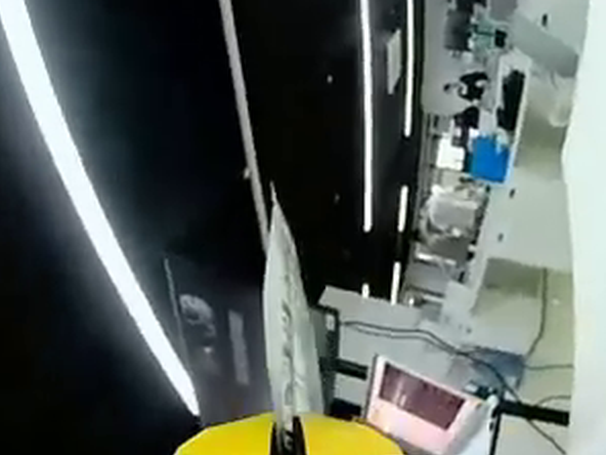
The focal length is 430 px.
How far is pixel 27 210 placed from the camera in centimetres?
188.9

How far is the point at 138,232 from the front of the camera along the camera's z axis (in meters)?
2.606

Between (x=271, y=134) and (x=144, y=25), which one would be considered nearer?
(x=144, y=25)

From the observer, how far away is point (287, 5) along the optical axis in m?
3.458

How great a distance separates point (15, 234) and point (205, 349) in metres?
1.584

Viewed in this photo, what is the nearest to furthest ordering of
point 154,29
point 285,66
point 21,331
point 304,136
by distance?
point 21,331
point 154,29
point 285,66
point 304,136

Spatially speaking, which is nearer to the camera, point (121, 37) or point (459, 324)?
point (121, 37)

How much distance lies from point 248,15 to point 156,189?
155.6cm

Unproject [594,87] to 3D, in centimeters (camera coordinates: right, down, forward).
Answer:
(67.6, -32.1, 79.9)

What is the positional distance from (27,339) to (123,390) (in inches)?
35.48

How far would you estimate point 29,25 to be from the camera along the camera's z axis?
51.78 inches

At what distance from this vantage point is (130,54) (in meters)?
2.225

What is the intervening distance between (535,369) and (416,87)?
427.0cm

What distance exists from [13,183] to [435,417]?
2061mm

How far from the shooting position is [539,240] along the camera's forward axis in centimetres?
271.5

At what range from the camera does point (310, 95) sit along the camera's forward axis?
413.3 cm

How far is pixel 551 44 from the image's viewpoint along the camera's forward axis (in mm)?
1711

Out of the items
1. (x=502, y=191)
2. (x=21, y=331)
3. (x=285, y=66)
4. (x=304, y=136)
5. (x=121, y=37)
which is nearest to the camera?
(x=21, y=331)

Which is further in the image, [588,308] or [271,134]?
[271,134]

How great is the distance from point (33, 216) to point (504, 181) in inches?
114.23

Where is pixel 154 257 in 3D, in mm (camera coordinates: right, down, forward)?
(-991, 199, 2782)

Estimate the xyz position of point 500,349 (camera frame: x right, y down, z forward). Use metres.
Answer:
(1.859, 1.139, 3.664)

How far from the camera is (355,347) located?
4.840 meters
